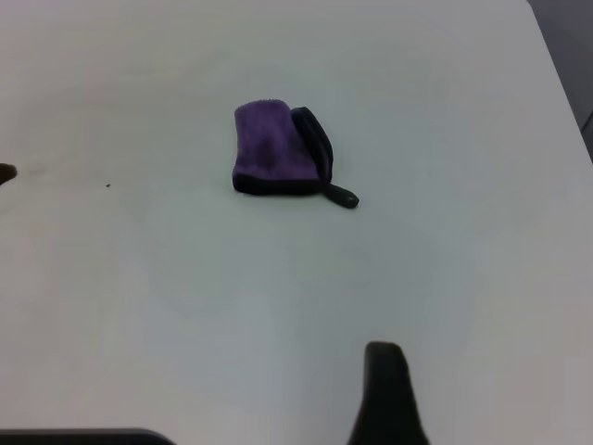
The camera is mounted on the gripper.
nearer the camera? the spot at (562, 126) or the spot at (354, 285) the spot at (354, 285)
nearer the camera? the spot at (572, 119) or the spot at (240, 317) the spot at (240, 317)
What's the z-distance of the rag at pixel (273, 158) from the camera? 57.8 cm
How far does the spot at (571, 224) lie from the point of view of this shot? 56.2 cm
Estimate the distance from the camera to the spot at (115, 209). 56.6 cm
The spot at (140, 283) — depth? 52.2 cm
